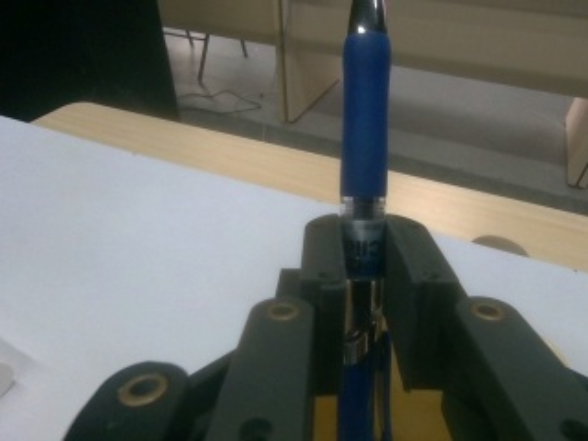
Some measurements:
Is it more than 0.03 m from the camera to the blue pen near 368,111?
yes
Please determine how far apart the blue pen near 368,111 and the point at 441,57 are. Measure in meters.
1.53 m
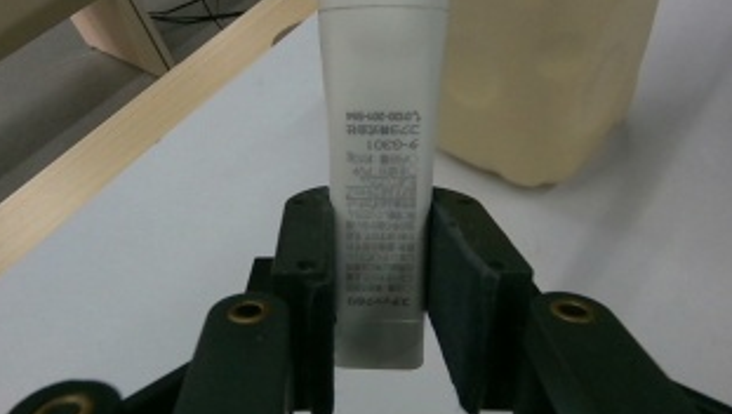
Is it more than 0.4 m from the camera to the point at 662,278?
no
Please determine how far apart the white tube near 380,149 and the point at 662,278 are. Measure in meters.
0.17 m
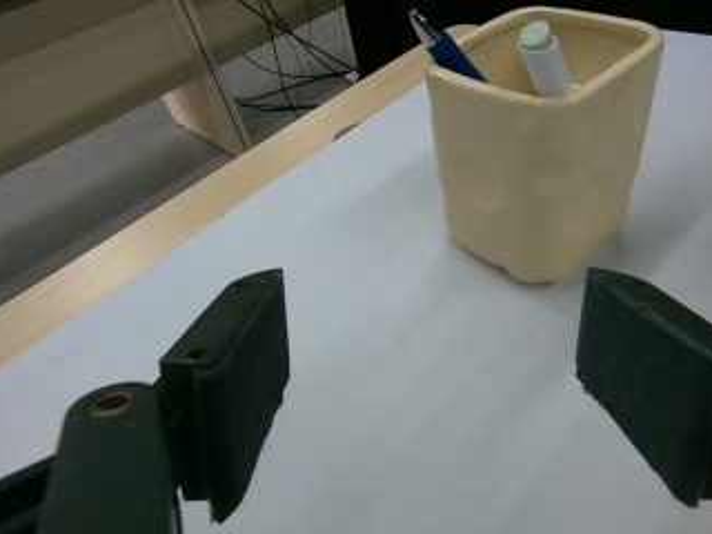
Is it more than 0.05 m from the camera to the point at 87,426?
yes
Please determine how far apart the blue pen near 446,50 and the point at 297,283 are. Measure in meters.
0.16 m
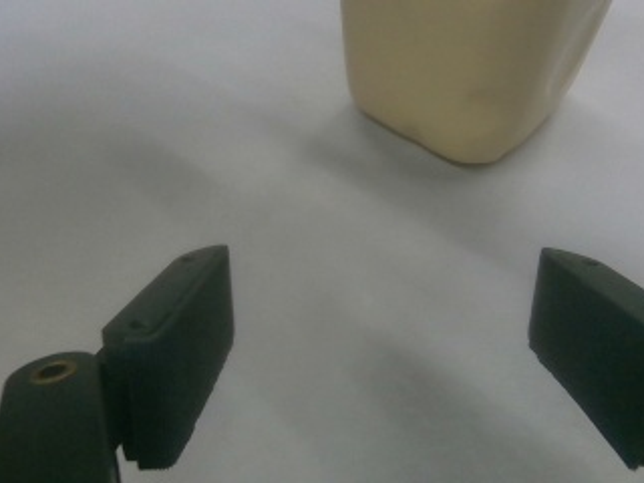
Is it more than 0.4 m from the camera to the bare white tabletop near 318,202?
no
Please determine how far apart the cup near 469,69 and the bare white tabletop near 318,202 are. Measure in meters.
0.08 m
